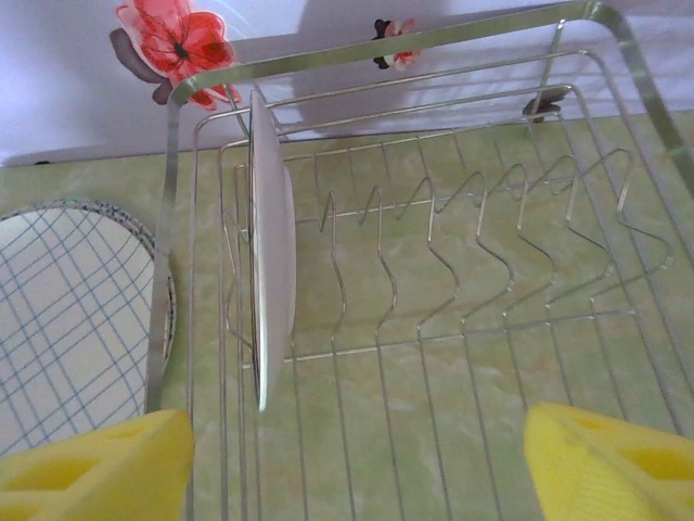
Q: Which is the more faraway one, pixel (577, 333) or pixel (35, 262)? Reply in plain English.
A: Comparing how far pixel (577, 333) and pixel (35, 262) are from the camera, the farther is pixel (35, 262).
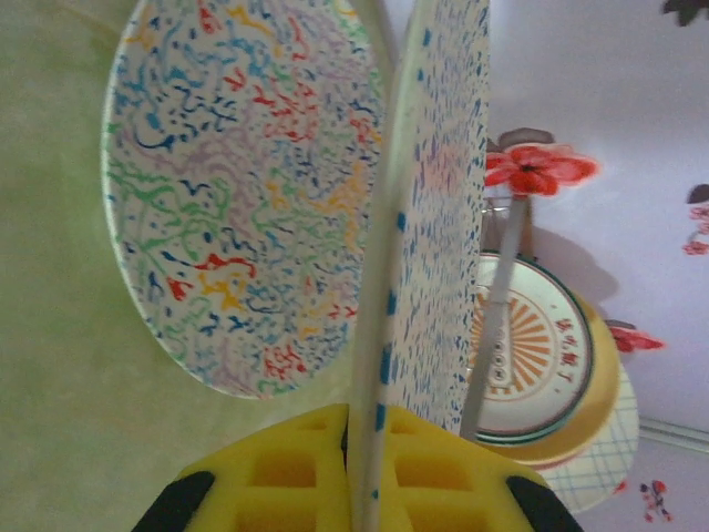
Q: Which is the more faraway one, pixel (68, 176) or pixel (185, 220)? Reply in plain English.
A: Comparing how far pixel (68, 176) and pixel (185, 220) are from the camera, the farther is pixel (185, 220).
